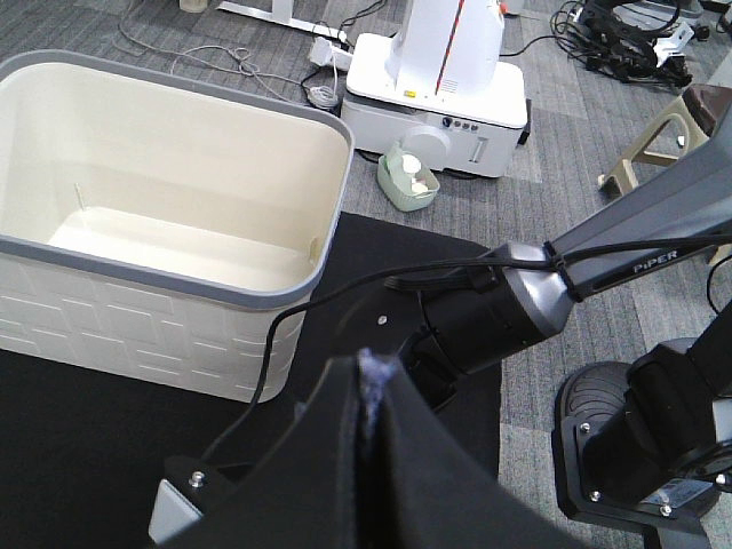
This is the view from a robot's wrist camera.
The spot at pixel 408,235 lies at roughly 2.6ft from the camera.
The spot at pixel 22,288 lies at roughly 1.6ft from the camera.
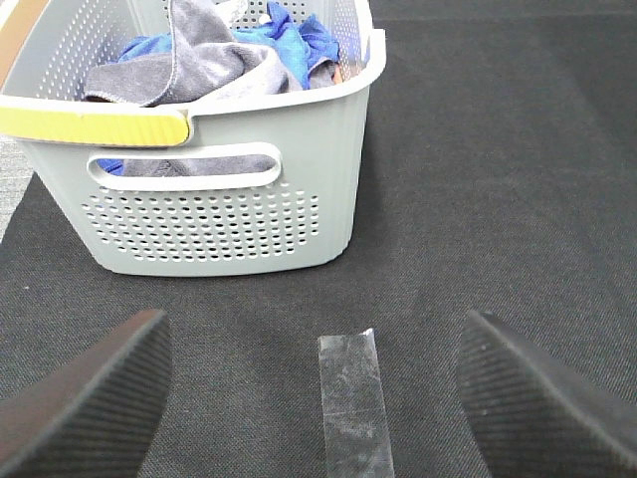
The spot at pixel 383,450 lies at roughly 1.1ft from the camera.
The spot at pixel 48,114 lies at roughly 0.9ft from the camera.
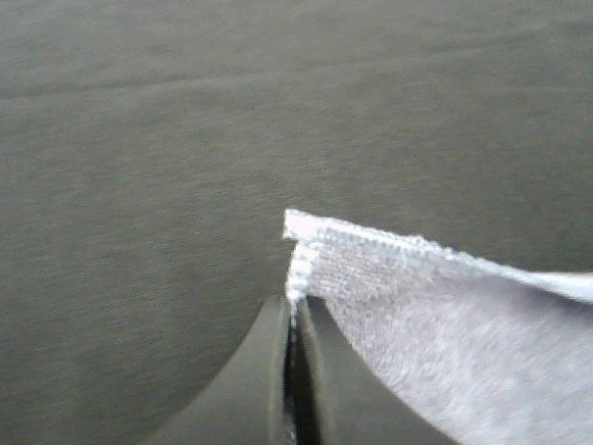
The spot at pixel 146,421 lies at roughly 0.7ft from the camera.
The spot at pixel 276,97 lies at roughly 1.3ft from the camera.
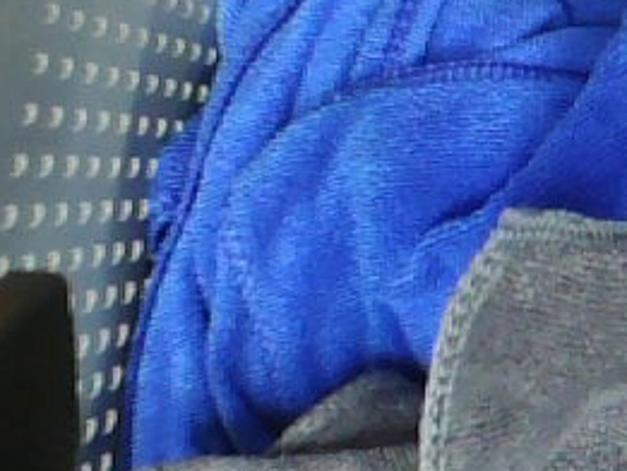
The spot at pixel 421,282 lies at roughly 0.9ft from the camera.
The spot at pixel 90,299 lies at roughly 0.9ft from the camera.
